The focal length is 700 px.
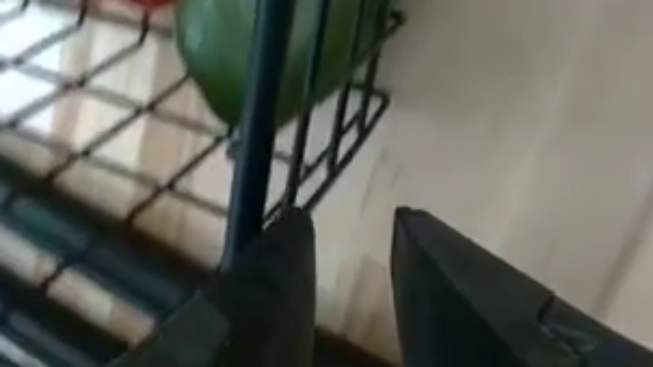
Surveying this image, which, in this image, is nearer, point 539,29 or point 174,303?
point 539,29

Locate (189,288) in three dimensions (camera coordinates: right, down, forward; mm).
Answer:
(-49, 37, 252)

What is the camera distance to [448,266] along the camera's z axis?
0.09 m

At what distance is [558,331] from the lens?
0.230ft

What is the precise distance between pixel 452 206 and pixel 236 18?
93 millimetres

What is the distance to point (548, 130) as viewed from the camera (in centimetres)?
19.7

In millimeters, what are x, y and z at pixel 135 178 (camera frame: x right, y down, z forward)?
(-70, -2, 253)

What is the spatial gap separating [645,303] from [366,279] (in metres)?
0.08

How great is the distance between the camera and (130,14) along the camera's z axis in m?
0.24

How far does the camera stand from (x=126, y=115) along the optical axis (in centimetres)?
25.9

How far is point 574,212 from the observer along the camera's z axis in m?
0.20

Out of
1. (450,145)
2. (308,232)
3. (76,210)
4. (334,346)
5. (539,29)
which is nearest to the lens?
(308,232)

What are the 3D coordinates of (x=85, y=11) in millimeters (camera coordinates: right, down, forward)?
(-90, -64, 250)

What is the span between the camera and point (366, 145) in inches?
8.75

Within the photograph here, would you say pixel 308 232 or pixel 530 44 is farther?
pixel 530 44

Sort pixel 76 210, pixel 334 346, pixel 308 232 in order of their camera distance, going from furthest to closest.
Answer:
1. pixel 76 210
2. pixel 334 346
3. pixel 308 232

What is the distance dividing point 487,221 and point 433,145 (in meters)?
0.03

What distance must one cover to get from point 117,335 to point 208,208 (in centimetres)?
7.4

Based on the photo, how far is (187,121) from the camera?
9.71 inches

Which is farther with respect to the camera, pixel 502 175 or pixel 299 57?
pixel 502 175

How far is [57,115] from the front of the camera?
0.27 meters

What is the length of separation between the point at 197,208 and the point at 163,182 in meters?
0.02

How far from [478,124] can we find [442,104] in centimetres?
1.2
